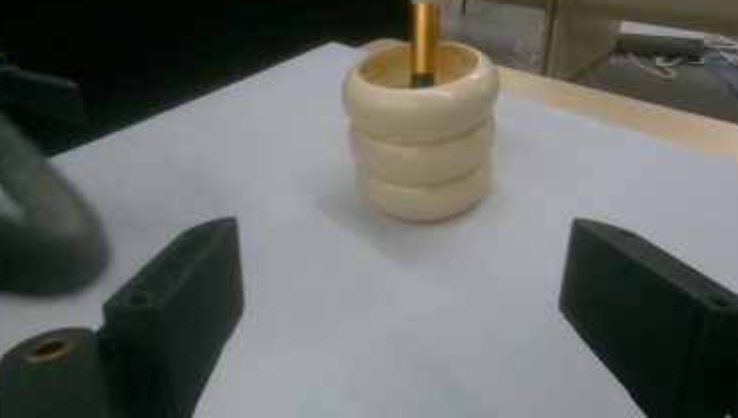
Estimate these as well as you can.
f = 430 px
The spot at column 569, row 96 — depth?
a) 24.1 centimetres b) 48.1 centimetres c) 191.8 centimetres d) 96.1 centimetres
b)
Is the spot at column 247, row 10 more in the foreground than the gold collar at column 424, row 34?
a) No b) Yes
a)
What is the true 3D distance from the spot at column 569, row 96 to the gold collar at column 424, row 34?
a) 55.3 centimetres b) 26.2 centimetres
b)
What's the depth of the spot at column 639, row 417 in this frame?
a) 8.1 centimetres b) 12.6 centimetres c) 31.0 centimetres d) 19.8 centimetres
d)
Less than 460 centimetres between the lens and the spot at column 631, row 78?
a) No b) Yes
b)
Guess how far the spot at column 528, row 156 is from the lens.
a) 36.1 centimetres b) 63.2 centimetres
a)
